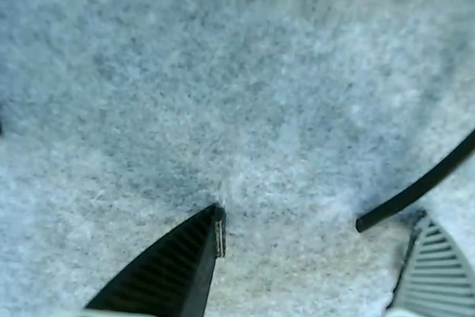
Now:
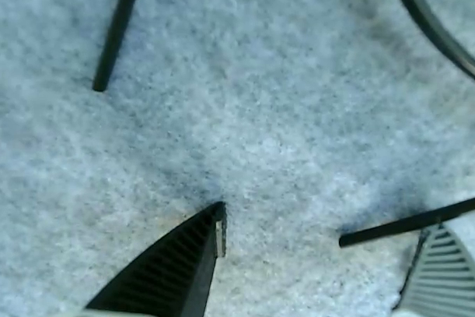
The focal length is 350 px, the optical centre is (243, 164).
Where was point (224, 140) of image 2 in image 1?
[123, 129]
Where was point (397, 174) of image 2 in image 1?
[310, 102]
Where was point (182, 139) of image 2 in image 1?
[87, 142]
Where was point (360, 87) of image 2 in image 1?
[217, 25]
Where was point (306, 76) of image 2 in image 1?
[159, 35]
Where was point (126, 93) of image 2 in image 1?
[17, 116]
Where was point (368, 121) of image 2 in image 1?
[247, 57]
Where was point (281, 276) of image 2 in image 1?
[255, 245]
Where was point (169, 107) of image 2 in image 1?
[58, 115]
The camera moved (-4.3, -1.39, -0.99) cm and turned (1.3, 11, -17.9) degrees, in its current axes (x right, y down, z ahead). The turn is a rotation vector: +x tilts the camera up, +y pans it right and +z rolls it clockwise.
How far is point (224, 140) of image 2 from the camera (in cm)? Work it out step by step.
Same point in image 1: (123, 129)
Lens distortion: small
Without the rotation = (123, 129) rotated by (-1.3, -11, 17.9) degrees = (61, 85)
Parallax in x = 61 - 224 = -163 px
Pixels from centre = 61 - 243 = -182 px
Depth = (focal length * move right - pixels from centre * move ahead) / parallax = (350 * (-4.3) - (-182) * (-0.99)) / (-163) = (-1505 - 180.18) / (-163) = -1685.18 / (-163) = 10.3 cm
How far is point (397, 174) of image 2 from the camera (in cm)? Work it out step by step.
Same point in image 1: (310, 102)
Lens distortion: small
Without the rotation = (310, 102) rotated by (-1.3, -11, 17.9) degrees = (257, 124)
Parallax in x = 257 - 397 = -140 px
Pixels from centre = 257 - 243 = 14 px
Depth = (focal length * move right - pixels from centre * move ahead) / parallax = (350 * (-4.3) - 14 * (-0.99)) / (-140) = (-1505 - (-13.86)) / (-140) = -1491.14 / (-140) = 10.7 cm
